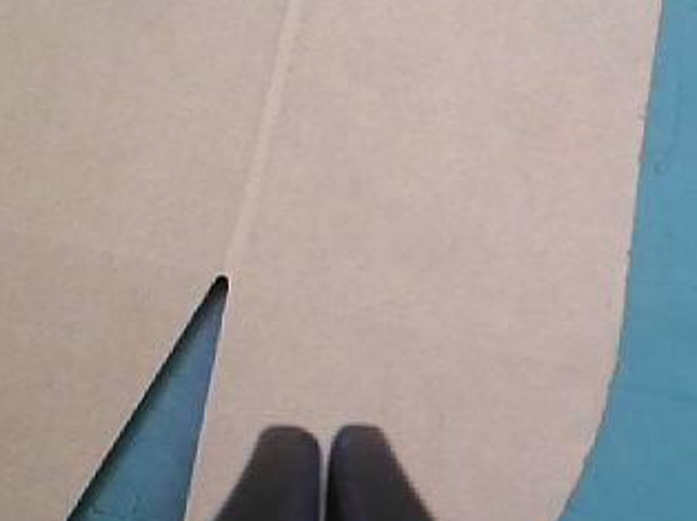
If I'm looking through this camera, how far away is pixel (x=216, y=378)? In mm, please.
273 millimeters
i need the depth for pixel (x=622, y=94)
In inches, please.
11.8 inches
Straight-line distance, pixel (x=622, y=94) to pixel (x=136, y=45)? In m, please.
0.133 meters
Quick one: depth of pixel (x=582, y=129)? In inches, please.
11.7 inches
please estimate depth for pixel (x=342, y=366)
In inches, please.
10.9 inches
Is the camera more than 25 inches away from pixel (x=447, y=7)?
no
